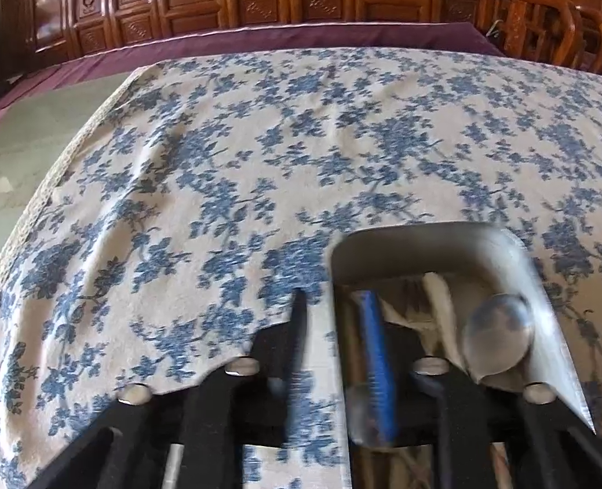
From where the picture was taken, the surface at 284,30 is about 95 cm away.
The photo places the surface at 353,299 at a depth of 23 cm.
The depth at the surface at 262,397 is 9 cm.
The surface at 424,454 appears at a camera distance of 16 cm.
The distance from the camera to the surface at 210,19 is 104 cm.
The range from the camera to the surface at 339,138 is 36 cm.
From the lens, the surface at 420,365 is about 9 cm away.
